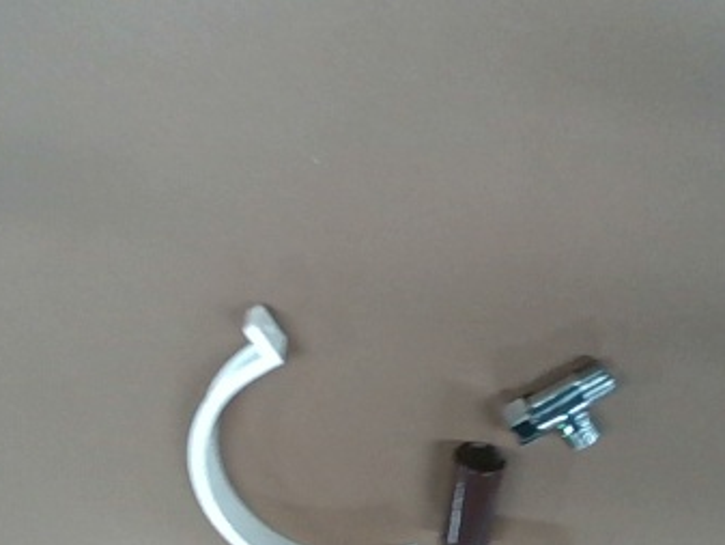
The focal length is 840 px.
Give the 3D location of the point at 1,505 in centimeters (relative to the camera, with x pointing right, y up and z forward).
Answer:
(-22.5, -14.5, 51.3)

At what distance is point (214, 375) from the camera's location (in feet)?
1.522

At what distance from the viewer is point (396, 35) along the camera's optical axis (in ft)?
1.288

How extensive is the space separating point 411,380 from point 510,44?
17.9cm

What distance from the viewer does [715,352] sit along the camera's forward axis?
1.401ft

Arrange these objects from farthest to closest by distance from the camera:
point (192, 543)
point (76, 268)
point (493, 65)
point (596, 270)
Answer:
point (192, 543) → point (76, 268) → point (596, 270) → point (493, 65)

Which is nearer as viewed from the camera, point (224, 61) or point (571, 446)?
point (224, 61)

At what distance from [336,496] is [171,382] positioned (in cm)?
11.7

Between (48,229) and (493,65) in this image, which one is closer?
(493,65)

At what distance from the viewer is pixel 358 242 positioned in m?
0.428

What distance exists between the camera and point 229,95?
1.346 ft

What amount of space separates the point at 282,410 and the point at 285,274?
0.268 feet

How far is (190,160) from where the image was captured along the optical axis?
0.423 m

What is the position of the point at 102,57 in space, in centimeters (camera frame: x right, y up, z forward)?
(-12.3, 10.1, 41.1)

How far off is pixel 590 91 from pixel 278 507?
0.291 meters

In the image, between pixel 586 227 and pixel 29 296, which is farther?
pixel 29 296

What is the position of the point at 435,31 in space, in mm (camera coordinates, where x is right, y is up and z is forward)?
(34, 109, 390)

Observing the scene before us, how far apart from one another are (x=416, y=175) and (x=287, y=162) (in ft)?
0.209

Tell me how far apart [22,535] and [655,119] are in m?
0.443

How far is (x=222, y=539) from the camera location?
0.504 metres

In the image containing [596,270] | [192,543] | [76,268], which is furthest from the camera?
[192,543]

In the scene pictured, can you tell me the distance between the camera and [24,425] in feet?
1.607

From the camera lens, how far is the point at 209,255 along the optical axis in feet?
1.443
